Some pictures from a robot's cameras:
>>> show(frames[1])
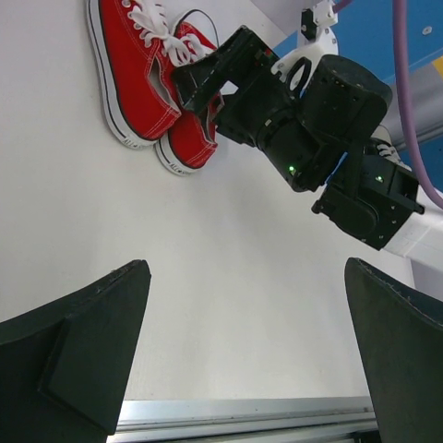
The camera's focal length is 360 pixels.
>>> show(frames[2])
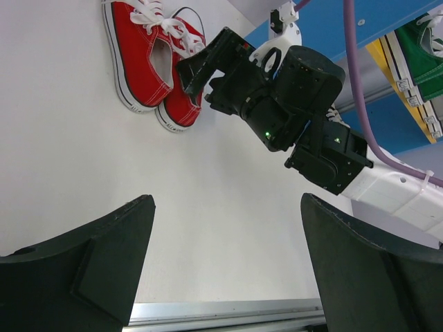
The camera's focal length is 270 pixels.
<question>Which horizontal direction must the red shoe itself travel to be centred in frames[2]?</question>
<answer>right</answer>
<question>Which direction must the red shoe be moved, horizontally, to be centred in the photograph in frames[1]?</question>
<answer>right</answer>
